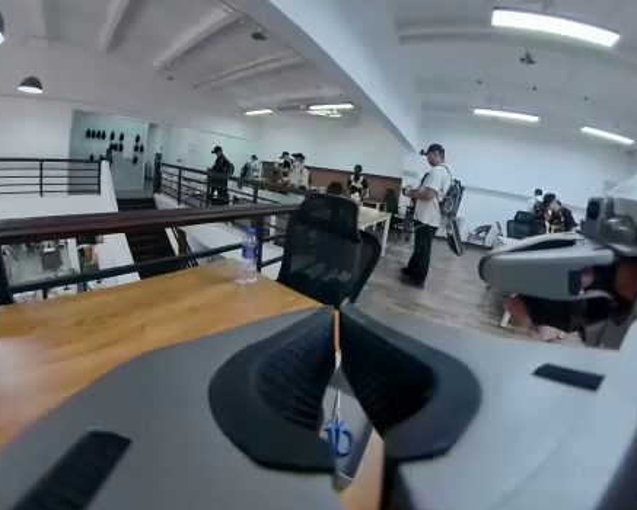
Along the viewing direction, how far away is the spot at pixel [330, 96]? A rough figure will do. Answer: approximately 436 cm
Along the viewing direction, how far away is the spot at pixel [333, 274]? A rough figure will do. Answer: approximately 103 cm
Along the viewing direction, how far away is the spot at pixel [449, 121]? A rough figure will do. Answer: approximately 404 cm
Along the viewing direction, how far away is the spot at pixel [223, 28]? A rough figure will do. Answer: approximately 214 cm
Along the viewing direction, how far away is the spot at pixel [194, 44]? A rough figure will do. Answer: approximately 250 cm
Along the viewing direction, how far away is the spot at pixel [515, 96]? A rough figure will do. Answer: approximately 269 cm
